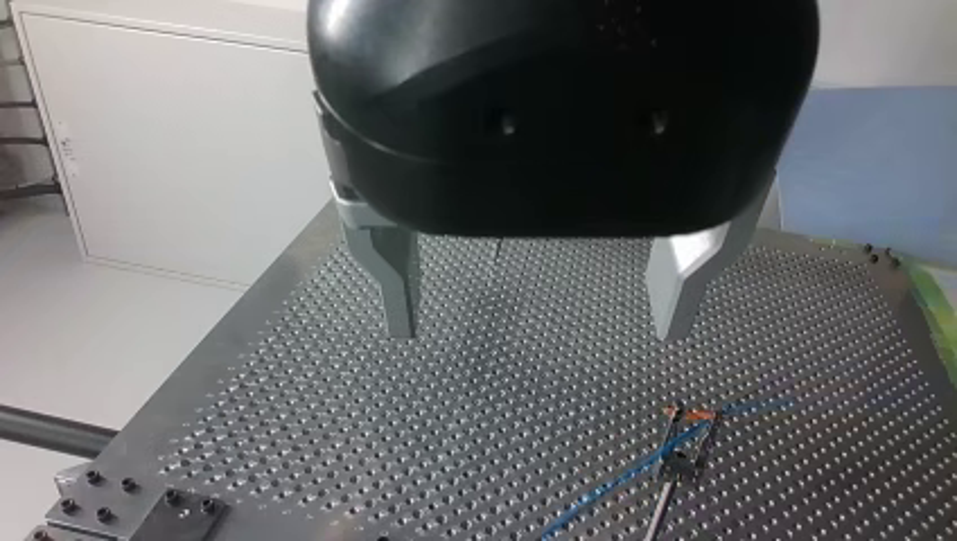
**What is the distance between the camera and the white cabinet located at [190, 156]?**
171.8cm

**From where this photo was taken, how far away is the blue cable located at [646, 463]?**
62.2cm

